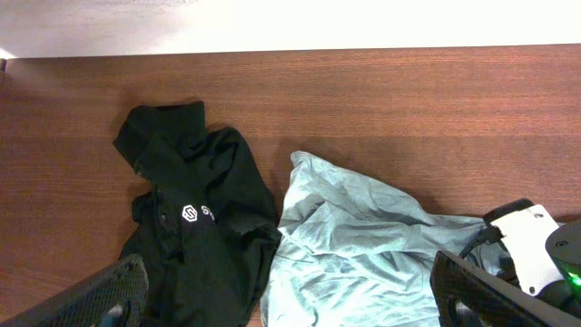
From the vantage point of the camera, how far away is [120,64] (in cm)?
51.6

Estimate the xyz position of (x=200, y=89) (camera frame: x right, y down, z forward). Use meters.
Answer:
(-0.152, -0.124, 0.491)

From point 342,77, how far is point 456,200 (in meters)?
0.251

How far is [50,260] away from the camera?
0.454 metres

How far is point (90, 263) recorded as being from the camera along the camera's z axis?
1.468 ft

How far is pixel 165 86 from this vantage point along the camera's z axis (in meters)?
0.498

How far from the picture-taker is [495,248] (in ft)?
1.210

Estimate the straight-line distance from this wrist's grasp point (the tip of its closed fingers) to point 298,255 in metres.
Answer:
0.320

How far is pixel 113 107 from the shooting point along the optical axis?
1.640 feet

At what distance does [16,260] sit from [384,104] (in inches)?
24.62

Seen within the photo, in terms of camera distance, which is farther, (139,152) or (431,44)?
(431,44)

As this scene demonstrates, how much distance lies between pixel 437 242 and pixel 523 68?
306mm

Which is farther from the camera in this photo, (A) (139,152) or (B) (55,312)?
(A) (139,152)

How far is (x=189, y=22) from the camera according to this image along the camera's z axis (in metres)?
0.430

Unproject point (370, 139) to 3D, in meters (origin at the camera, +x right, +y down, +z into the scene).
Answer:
(0.121, -0.037, 0.449)

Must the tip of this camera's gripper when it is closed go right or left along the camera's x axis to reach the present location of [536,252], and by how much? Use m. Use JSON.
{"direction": "right", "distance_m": 0.209}

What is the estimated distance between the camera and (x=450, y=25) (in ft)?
1.381

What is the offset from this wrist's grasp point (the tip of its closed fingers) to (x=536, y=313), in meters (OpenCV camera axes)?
(0.050, -0.004, -0.037)

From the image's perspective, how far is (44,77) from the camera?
52.6 cm

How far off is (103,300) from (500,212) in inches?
12.87

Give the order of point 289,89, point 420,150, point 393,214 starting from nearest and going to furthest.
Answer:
point 393,214 → point 420,150 → point 289,89

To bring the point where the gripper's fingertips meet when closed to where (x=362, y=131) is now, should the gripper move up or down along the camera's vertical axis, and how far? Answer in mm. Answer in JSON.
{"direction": "up", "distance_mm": 84}

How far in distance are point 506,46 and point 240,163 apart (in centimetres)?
45.2

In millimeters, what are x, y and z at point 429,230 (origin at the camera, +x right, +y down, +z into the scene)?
(184, 88, 390)

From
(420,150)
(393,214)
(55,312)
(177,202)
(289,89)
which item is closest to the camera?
(55,312)

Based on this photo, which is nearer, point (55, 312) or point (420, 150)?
point (55, 312)

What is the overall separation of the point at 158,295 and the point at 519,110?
1.950ft
